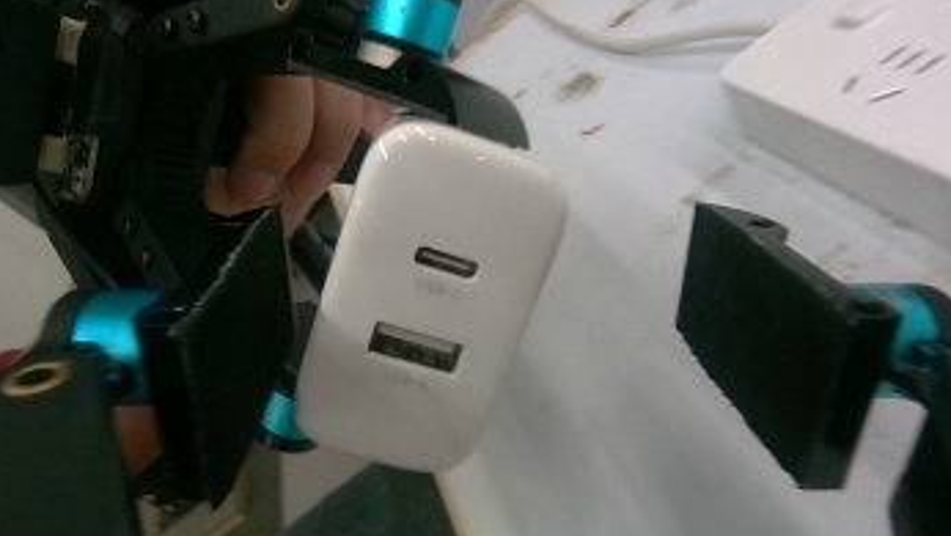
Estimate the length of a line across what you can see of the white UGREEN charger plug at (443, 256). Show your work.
Physical span ≈ 5.7 cm
Edges: (381, 460), (480, 139)
Apparent span = sqrt((480 - 381)^2 + (460 - 139)^2) = 336 px
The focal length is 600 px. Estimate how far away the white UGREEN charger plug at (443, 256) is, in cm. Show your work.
Distance = focal length * physical span / apparent span = 600 * 5.7 / 336 = 10.2 cm
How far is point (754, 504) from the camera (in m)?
0.156
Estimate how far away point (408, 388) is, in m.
0.101
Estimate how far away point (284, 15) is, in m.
0.114
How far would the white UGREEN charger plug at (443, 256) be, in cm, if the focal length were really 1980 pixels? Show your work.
Distance = focal length * physical span / apparent span = 1980 * 5.7 / 336 = 33.6 cm
